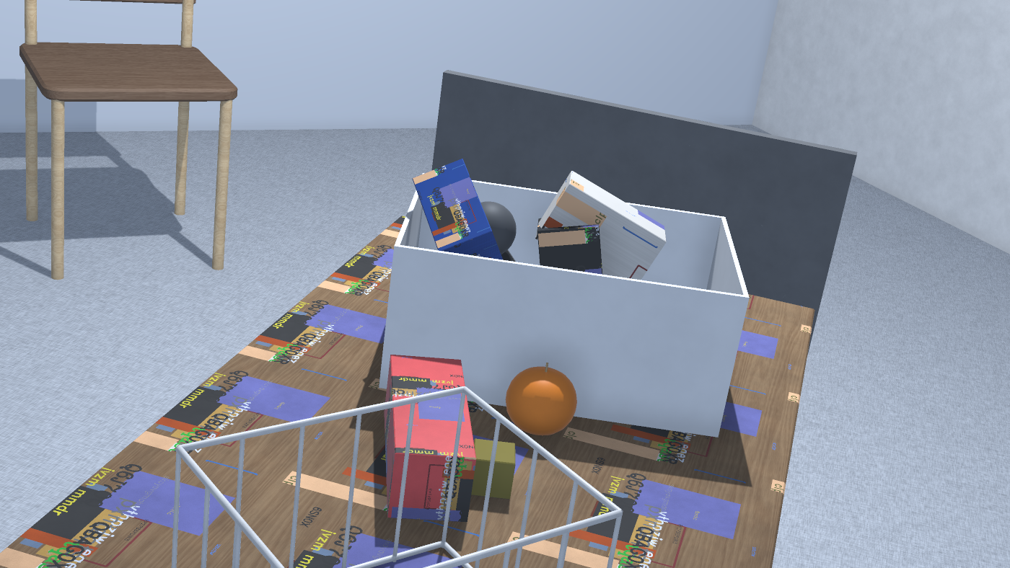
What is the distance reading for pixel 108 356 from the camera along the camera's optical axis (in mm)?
2736

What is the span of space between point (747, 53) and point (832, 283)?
1673 mm

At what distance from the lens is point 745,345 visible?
169.2 centimetres

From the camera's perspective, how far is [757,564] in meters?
1.226

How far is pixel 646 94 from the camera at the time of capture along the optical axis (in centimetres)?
498.1

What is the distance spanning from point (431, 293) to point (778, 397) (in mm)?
455

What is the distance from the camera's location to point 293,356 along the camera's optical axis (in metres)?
1.494

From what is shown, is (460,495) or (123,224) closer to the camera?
(460,495)

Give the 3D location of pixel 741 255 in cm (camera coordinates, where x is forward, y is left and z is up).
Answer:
(201.8, -36.4, 4.4)

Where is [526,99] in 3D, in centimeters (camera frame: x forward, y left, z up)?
(202.7, -3.3, 28.7)

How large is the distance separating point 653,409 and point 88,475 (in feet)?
4.177

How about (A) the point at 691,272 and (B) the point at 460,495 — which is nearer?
(B) the point at 460,495

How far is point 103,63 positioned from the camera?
3113 mm

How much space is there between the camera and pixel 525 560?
1182mm

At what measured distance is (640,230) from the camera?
146.8 centimetres

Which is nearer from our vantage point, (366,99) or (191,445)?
(191,445)

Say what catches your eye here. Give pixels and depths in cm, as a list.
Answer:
- cube (500,469): 126.0 cm

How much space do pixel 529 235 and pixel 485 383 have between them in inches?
10.64
